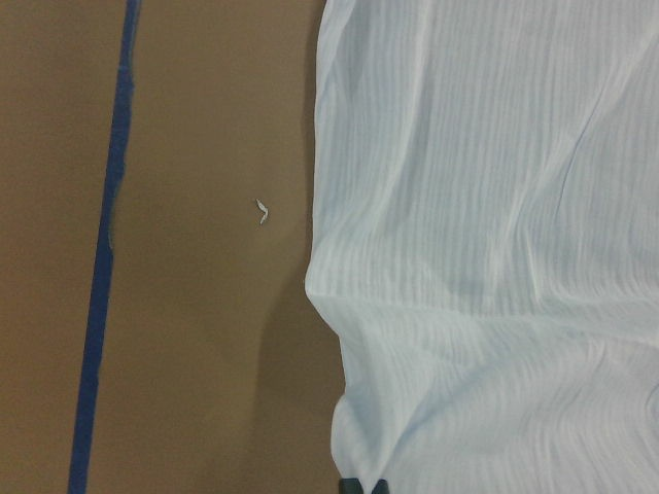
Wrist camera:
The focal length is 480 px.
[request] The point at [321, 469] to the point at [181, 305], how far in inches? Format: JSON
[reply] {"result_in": 4.7}
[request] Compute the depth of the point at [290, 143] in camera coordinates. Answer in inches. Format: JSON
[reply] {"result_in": 10.3}
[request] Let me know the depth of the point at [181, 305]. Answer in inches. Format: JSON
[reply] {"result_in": 10.3}
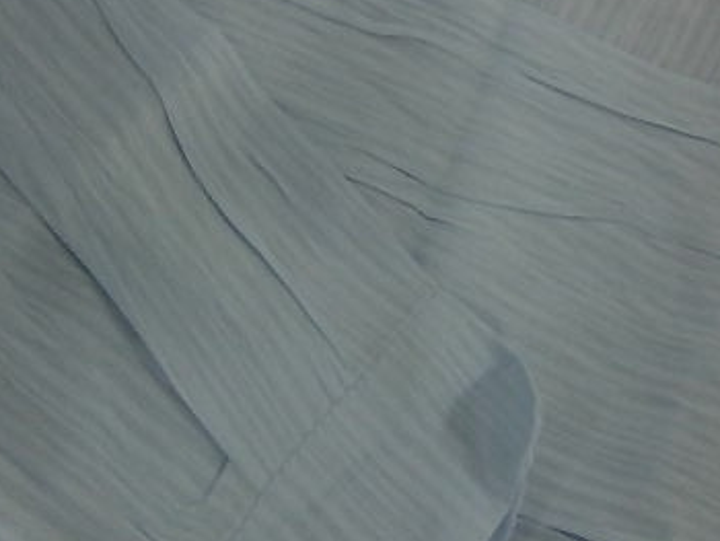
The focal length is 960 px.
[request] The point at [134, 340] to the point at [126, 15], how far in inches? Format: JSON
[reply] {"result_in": 3.1}
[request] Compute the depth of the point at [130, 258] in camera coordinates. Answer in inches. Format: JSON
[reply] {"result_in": 8.7}
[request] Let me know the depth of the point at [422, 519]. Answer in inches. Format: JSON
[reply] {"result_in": 9.6}
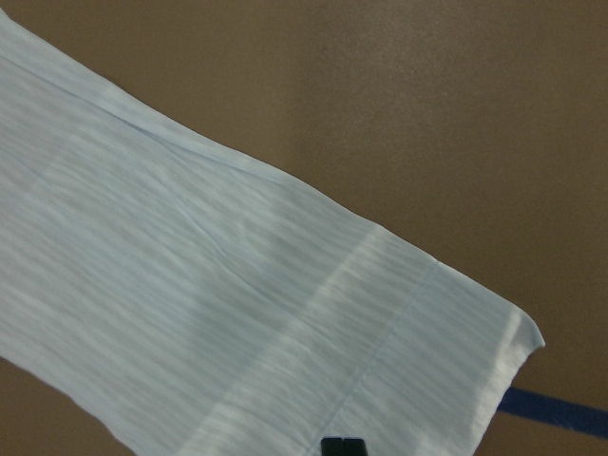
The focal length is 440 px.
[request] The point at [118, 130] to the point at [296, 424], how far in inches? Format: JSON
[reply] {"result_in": 5.4}
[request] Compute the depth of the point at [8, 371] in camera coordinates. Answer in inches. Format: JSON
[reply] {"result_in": 6.8}
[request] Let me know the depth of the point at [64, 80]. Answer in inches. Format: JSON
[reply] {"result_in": 7.3}
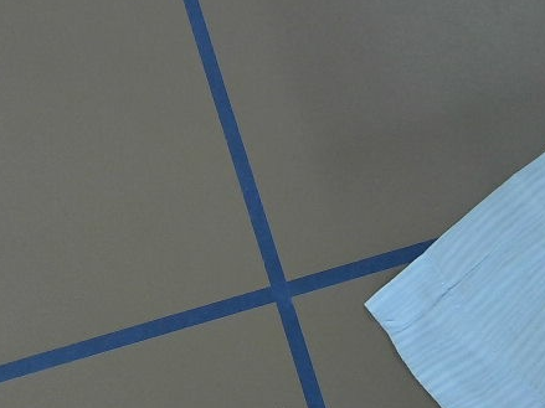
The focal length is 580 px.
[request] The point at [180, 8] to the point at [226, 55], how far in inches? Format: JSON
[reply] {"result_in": 1.8}
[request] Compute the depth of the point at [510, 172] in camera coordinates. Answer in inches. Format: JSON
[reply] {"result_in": 14.8}
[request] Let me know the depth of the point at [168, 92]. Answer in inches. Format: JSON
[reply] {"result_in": 14.8}
